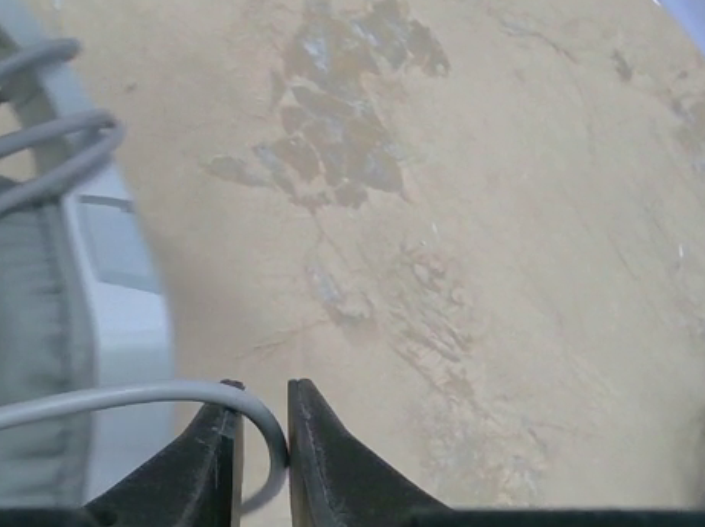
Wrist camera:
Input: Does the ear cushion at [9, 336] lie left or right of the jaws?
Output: left
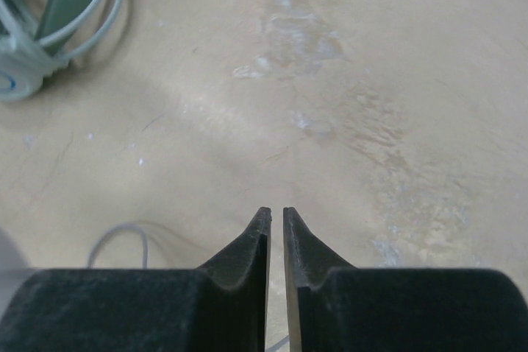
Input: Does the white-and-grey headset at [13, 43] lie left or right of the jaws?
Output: left
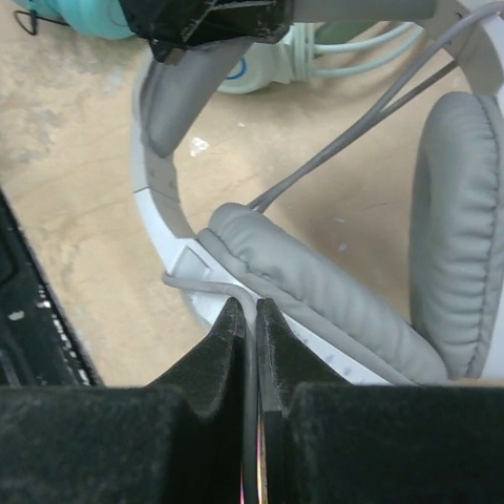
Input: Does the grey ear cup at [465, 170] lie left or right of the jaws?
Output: right
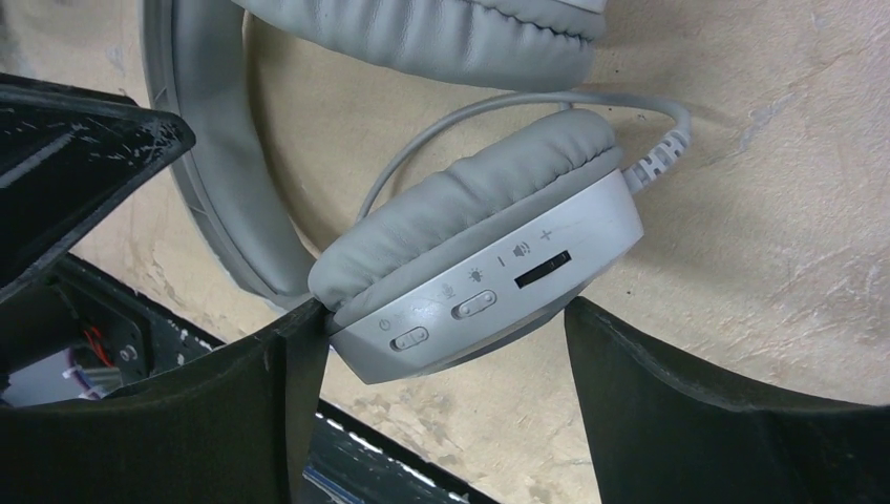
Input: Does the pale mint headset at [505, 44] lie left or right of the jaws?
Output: right
